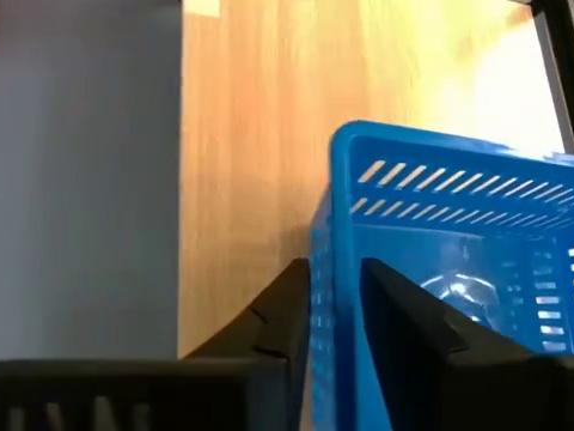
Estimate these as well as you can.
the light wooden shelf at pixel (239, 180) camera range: 144 millimeters
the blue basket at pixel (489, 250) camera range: 174 millimeters
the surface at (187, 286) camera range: 130 millimeters
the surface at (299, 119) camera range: 156 millimeters
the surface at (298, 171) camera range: 151 millimeters
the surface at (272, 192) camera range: 146 millimeters
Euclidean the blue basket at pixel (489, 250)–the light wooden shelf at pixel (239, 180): 119 millimeters
